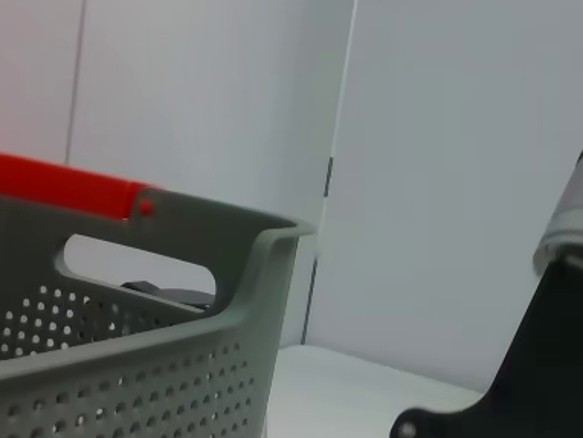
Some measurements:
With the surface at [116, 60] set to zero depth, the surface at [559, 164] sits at one hundred ninety-seven millimetres.
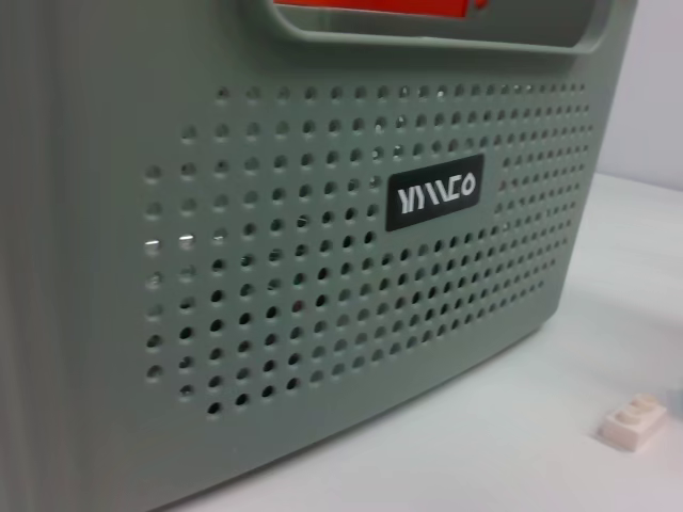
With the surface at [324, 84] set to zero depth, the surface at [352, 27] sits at two hundred eighty-seven millimetres.
